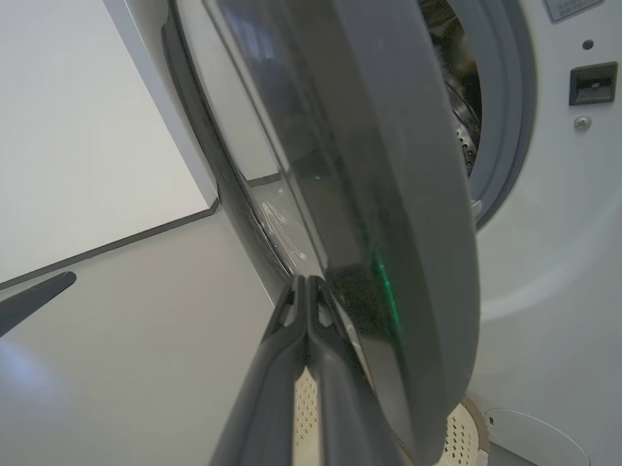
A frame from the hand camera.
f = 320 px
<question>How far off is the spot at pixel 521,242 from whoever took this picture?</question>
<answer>About 24.3 cm.</answer>
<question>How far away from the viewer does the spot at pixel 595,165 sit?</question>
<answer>18.5 cm.</answer>
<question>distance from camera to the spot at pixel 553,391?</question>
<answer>Its depth is about 28.3 cm.</answer>
